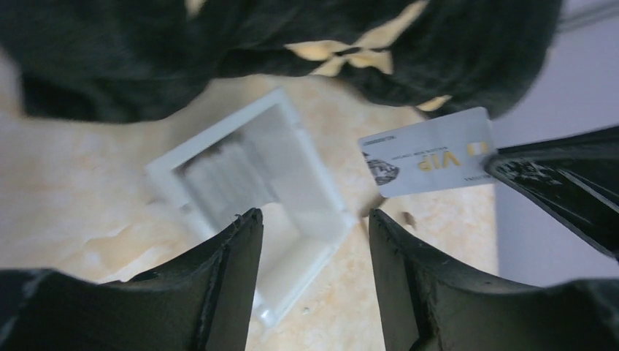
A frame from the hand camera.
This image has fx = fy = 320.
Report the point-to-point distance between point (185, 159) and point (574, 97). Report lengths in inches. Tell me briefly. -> Approximately 33.6 in.
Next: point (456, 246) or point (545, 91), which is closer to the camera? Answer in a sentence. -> The nearer one is point (456, 246).
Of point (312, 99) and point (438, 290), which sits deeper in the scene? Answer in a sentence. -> Point (312, 99) is the farther one.
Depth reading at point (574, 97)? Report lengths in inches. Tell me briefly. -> 27.6 in from the camera.
